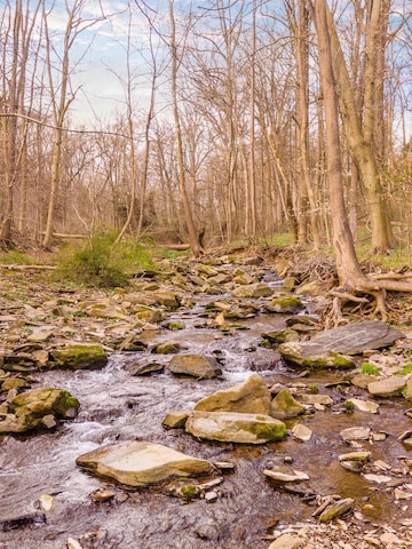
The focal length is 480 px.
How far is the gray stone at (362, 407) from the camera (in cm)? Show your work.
Opposite edges: (346, 402), (378, 408)
Physical span ≈ 39.0 cm
Span in the image = √((378 − 346)² + (408 − 402)²) = 33 px
Depth = focal length × physical span ÷ span in the image = 480 × 39.0 ÷ 33 = 567.3 cm
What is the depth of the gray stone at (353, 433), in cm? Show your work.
Opposite edges: (339, 434), (370, 433)
Physical span ≈ 32.5 cm
Span in the image = √((370 − 339)² + (434 − 433)²) = 31 px
Depth = focal length × physical span ÷ span in the image = 480 × 32.5 ÷ 31 = 503.2 cm
